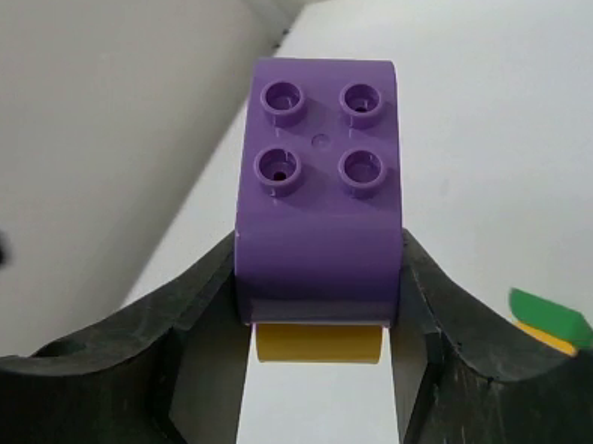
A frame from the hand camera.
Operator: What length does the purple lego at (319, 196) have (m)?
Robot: 0.06 metres.
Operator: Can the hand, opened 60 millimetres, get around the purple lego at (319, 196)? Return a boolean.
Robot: True
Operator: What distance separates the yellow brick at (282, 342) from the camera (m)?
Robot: 0.13 metres.
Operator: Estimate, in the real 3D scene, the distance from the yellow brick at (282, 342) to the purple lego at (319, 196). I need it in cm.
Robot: 4 centimetres.
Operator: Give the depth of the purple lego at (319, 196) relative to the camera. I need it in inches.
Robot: 5 inches.
